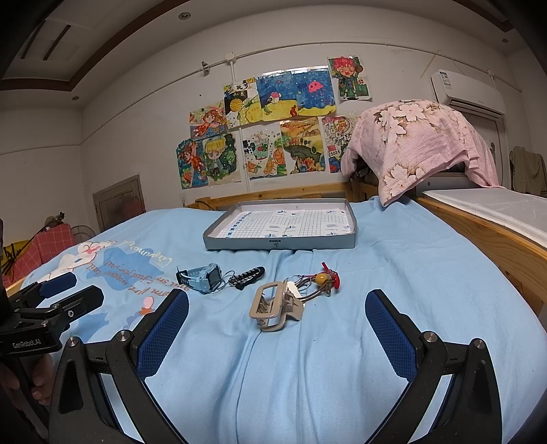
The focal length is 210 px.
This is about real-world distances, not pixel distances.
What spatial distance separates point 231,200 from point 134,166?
104.7 cm

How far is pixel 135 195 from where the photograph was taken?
160.2 cm

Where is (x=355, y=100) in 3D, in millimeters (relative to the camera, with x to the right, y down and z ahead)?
(523, -846, 1112)

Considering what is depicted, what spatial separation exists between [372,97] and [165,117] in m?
1.551

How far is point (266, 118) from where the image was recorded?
1.248 metres

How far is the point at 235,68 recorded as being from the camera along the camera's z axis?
1.163 meters

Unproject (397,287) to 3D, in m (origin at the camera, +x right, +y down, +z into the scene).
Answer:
(0.145, 0.067, 0.214)

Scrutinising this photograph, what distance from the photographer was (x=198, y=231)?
1.857 ft

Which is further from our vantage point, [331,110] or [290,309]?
[331,110]

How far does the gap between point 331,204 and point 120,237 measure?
65.3 centimetres

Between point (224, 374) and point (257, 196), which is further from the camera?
point (257, 196)

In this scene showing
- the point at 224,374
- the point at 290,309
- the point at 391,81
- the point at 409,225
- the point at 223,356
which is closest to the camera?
the point at 224,374

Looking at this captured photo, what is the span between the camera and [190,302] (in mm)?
284

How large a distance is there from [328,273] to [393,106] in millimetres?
642

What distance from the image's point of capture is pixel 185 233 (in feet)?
1.820

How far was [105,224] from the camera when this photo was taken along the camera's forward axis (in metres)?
1.799

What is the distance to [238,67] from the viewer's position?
115.8cm

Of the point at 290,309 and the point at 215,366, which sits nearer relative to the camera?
the point at 215,366

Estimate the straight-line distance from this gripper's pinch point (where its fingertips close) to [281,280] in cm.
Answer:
20.2

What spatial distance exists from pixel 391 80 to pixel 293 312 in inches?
62.02

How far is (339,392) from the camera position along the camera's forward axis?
0.123m

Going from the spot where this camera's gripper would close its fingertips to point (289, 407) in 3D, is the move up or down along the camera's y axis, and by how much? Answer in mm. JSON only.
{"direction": "down", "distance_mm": 101}

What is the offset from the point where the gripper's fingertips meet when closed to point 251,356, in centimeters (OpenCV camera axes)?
(-2.5, 8.7, 4.9)

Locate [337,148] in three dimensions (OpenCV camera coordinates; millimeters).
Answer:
(396, -522, 1233)

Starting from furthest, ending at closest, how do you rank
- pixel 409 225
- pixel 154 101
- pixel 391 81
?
1. pixel 154 101
2. pixel 391 81
3. pixel 409 225

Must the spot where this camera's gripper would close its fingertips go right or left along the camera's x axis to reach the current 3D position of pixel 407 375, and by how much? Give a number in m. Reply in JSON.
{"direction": "right", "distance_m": 0.050}

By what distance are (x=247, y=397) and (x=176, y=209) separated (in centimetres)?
65.8
